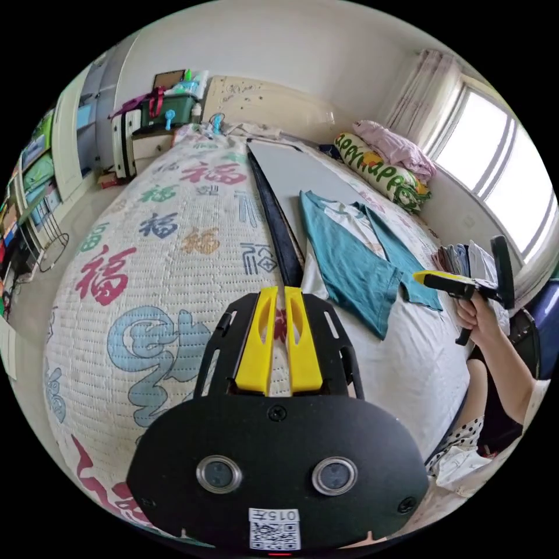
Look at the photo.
- Is pixel (407, 361) nearer than 720 millimeters to the camera or not?
A: No
B: Yes
- B
- 400 millimeters — is pixel (259, 161) closer than that to the camera?
A: No
B: Yes
- A
- Length of the straight line joining pixel (174, 179) and pixel (259, 161)?
A: 975 millimeters
B: 536 millimeters
- B
- Tell me the distance between the camera and pixel (374, 388).
A: 173 millimeters
B: 277 millimeters
- B
- Okay, pixel (174, 179) versus pixel (169, 339): which one's closer to the camera?
A: pixel (174, 179)
B: pixel (169, 339)
- B
- What is the distance between the camera and pixel (227, 286)?
A: 1830 millimeters
B: 1050 millimeters
C: 346 millimeters
D: 603 millimeters
- C
